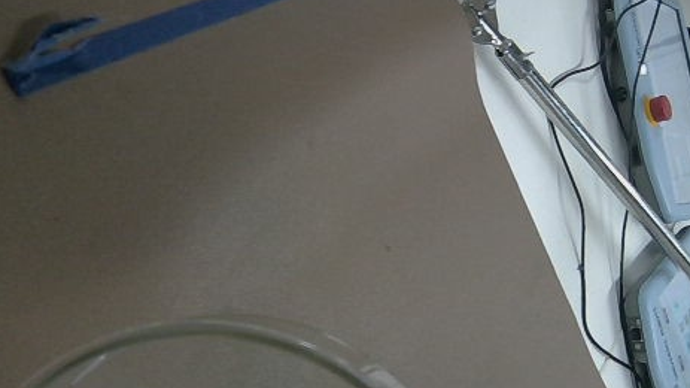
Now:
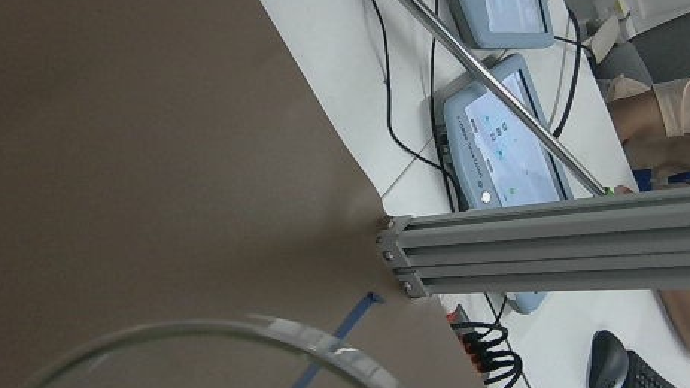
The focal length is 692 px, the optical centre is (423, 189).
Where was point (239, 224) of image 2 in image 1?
out of view
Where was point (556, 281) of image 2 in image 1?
out of view
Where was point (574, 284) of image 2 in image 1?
out of view
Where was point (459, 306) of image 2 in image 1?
out of view
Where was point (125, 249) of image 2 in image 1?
out of view
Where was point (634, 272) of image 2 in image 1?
out of view
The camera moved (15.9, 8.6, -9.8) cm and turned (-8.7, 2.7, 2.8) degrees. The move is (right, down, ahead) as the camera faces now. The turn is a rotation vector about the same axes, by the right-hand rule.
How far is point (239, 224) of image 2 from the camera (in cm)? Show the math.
Match in image 1: out of view, so can't triangulate
Estimated depth ≈ 46.5 cm
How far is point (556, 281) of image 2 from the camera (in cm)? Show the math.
Match in image 1: out of view, so can't triangulate
Estimated depth ≈ 49.9 cm
